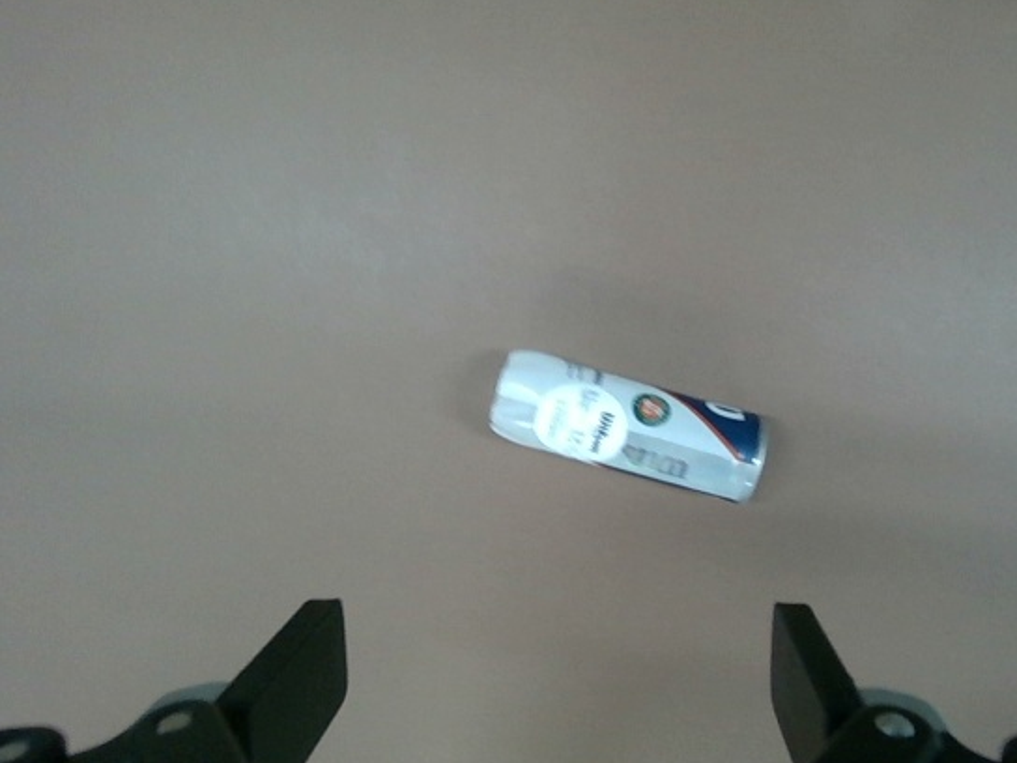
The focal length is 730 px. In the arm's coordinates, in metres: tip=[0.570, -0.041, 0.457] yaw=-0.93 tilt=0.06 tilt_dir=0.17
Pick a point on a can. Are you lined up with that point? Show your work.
Can: at (574, 410)
Where the gripper would land: (578, 434)
Gap right in the image ≈ -0.003 m
Gap up in the image ≈ 0.020 m
Image right, in the arm's axes = (cos(yaw), sin(yaw)) = (cos(-0.93), sin(-0.93)) = (0.598, -0.802)
Image up, in the arm's axes = (-sin(yaw), cos(yaw)) = (0.802, 0.598)
Move = gap right × image right + gap up × image up = -0.003 × (0.598, -0.802) + 0.020 × (0.802, 0.598) = (0.014, 0.014) m
Target = tip + move = (0.570, -0.041) + (0.014, 0.014) = (0.584, -0.027) m
Length of the move = √(0.014² + 0.014²) = 0.01980 m
Lined up (within 0.02 m)? 0.01980 < 0.02, so yes
